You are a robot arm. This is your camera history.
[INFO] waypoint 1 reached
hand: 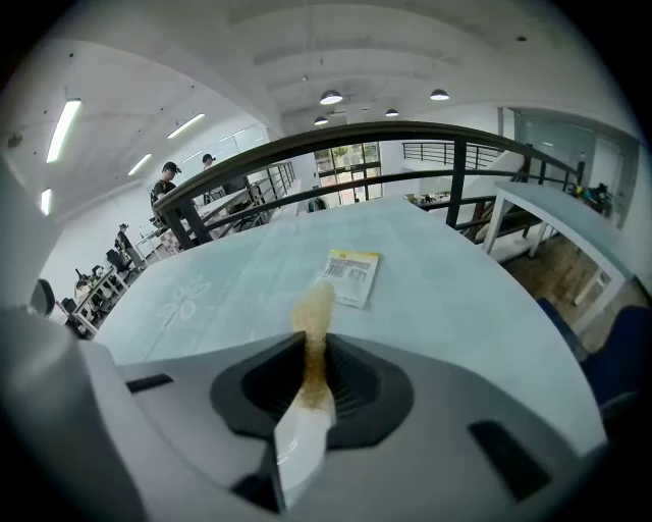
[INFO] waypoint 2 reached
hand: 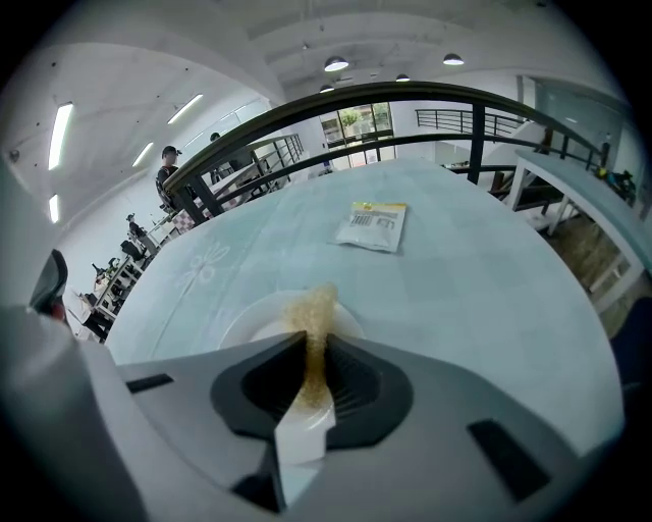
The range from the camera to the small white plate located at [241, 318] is 160 mm.
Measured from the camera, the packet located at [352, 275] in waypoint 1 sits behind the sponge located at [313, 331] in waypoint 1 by 122 mm.
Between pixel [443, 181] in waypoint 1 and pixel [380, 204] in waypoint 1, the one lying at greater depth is pixel [443, 181] in waypoint 1.
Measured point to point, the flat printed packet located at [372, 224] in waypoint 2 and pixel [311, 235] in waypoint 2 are 96 mm apart.
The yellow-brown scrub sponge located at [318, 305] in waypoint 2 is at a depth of 103 mm.
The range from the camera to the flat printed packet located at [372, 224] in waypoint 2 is 209 mm.
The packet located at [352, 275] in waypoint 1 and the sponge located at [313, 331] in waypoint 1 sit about 137 mm from each other.
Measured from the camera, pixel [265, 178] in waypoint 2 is 623 mm away.
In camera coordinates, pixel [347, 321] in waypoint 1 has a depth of 174 mm.
